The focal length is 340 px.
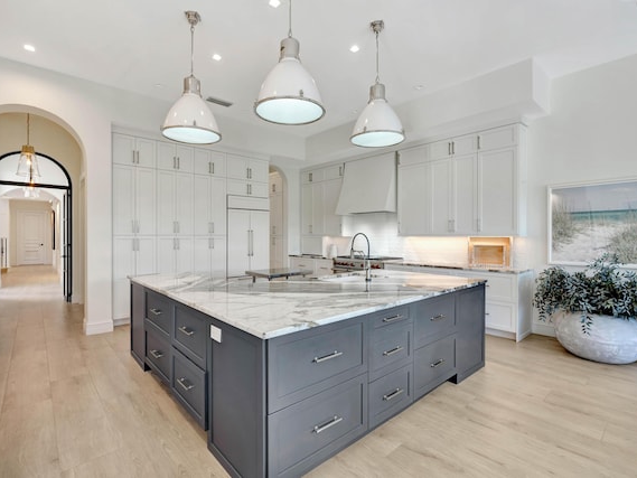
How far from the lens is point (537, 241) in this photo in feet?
14.7

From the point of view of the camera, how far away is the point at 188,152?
5439 millimetres

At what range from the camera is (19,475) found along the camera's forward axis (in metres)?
1.78

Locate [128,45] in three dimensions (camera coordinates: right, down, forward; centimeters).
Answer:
(-198, -201, 351)

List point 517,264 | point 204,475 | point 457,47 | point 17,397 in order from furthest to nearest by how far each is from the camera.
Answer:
point 517,264, point 457,47, point 17,397, point 204,475

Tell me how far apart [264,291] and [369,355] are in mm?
863

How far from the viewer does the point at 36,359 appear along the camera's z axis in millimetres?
3402

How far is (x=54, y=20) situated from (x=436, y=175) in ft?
15.6

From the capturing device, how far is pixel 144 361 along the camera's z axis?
304 cm

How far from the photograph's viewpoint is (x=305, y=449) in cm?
174

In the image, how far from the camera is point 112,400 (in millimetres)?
2590

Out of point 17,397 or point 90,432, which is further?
point 17,397

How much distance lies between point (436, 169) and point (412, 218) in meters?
0.82

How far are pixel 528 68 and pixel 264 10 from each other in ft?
9.59

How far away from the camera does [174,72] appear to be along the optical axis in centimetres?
409

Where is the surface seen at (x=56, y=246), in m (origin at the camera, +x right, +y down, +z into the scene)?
(-9.61, 0.29, 12.34)

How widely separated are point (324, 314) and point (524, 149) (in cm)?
407

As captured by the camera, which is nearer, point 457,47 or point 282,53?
point 282,53

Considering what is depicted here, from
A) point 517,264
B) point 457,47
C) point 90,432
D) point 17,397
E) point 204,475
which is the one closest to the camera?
point 204,475

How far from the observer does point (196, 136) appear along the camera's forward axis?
3.23 meters

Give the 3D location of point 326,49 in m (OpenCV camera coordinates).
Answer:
(0.08, -1.99, 3.59)

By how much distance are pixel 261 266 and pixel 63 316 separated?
10.6 feet

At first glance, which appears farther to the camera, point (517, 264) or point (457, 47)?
point (517, 264)
